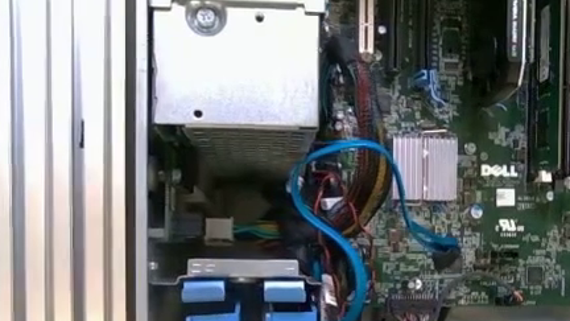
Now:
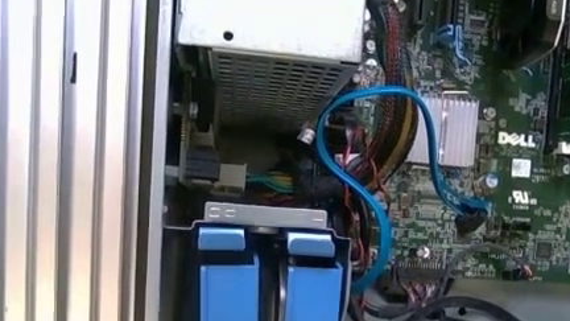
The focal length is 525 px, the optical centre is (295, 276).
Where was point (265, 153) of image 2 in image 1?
[256, 202]
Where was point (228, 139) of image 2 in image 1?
[222, 190]
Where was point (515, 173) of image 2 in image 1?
[500, 203]
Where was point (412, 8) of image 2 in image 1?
[387, 57]
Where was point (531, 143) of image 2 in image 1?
[513, 173]
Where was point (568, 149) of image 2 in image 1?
[547, 177]
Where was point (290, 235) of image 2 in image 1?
[266, 284]
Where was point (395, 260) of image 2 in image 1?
[388, 293]
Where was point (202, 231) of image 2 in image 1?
[186, 285]
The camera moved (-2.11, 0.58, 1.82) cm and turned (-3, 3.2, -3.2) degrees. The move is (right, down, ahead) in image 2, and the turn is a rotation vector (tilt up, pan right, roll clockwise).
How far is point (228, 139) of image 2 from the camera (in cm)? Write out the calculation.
In image 1: (222, 190)
Lens distortion: small
With the camera's turn undone = (222, 190) rotated by (3, -3.2, 3.2) degrees = (197, 156)
Disparity in x = 197 − 228 = -31 px
Pixels from centre = 197 − 295 = -98 px
Depth = (focal length × move right − pixels from centre × move ahead) / disparity = (525 × (-2.11) − (-98) × 1.82) / (-31) = (-1107.75 − (-178.36)) / (-31) = -929.39 / (-31) = 30.0 cm
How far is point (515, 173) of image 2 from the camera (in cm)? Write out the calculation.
In image 1: (500, 203)
Lens distortion: small
With the camera's turn undone = (500, 203) rotated by (3, -3.2, 3.2) degrees = (473, 187)
Disparity in x = 473 − 515 = -42 px
Pixels from centre = 473 − 295 = 178 px
Depth = (focal length × move right − pixels from centre × move ahead) / disparity = (525 × (-2.11) − 178 × 1.82) / (-42) = (-1107.75 − 323.96) / (-42) = -1431.71 / (-42) = 34.1 cm
